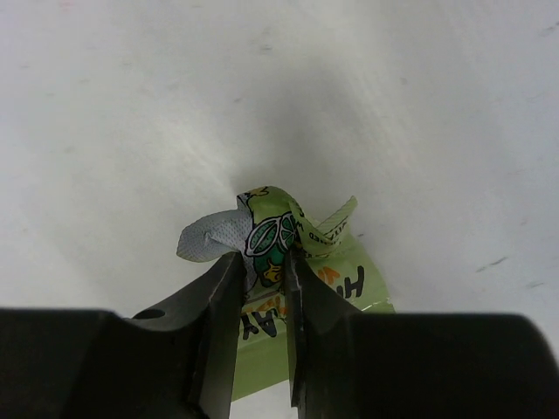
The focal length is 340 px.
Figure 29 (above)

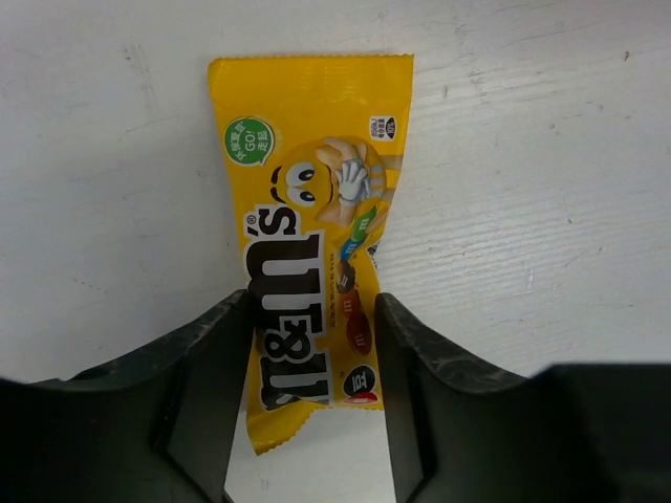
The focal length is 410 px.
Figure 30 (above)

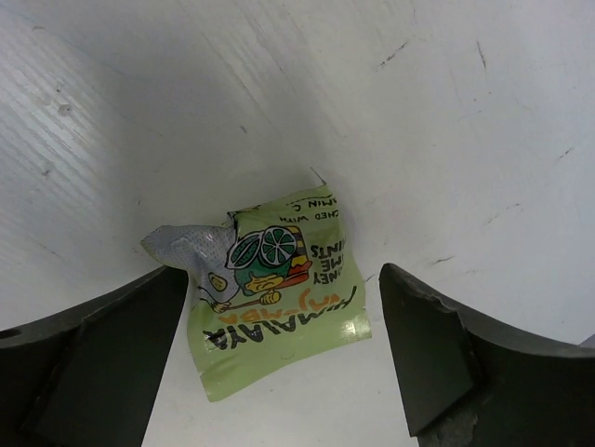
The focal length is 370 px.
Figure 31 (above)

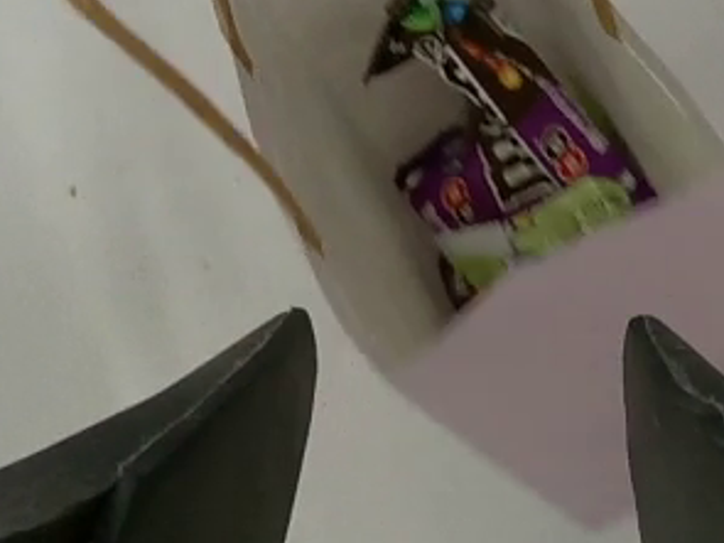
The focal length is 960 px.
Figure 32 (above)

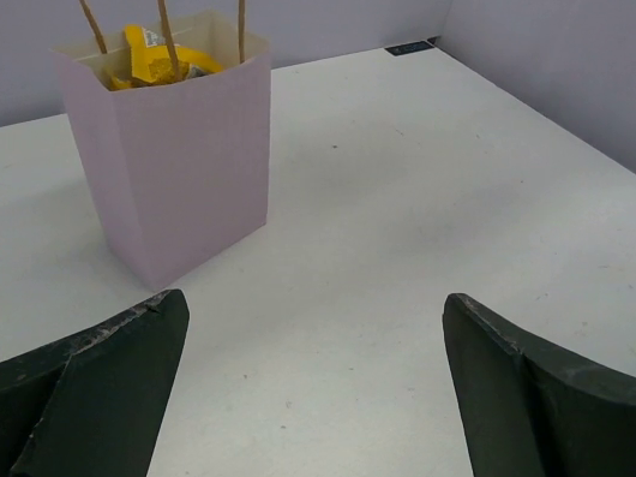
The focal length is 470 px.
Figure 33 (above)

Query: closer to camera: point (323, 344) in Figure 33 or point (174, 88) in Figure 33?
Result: Point (174, 88) in Figure 33 is closer.
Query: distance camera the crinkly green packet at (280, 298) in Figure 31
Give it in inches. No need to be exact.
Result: Maybe 6 in.
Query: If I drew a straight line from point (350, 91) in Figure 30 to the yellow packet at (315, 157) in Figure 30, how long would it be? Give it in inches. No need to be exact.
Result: About 1 in, straight-line.
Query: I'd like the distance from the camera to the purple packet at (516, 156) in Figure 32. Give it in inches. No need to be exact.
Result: It's 12 in away.
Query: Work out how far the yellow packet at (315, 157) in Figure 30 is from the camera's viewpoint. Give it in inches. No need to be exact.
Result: That's 5 in.
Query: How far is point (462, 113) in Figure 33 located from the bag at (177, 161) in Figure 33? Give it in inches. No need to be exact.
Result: Approximately 21 in.
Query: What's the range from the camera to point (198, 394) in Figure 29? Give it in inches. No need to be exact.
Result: It's roughly 3 in from the lens.
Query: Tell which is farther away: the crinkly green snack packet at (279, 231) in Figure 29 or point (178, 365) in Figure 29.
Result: The crinkly green snack packet at (279, 231) in Figure 29 is further away.
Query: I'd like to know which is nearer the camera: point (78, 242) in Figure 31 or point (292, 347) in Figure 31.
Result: Point (78, 242) in Figure 31 is nearer.
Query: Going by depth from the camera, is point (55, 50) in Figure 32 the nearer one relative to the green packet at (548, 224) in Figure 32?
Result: no
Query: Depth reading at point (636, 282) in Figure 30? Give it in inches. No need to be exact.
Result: Point (636, 282) in Figure 30 sits about 7 in away.
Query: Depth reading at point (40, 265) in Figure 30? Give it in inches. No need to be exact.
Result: I'd say 6 in.
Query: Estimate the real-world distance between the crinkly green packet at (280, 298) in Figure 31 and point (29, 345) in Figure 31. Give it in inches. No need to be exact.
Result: My estimate is 4 in.
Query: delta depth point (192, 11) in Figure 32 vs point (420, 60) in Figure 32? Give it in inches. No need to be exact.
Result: Roughly 10 in.
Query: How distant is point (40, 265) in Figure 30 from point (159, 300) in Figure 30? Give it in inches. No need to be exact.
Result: Roughly 2 in in a straight line.
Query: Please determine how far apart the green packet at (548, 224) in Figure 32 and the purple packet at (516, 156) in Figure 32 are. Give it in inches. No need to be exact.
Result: Estimated: 1 in.
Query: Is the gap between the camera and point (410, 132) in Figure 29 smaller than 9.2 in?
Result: yes
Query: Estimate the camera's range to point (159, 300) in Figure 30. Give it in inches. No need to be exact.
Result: Roughly 6 in from the viewpoint.
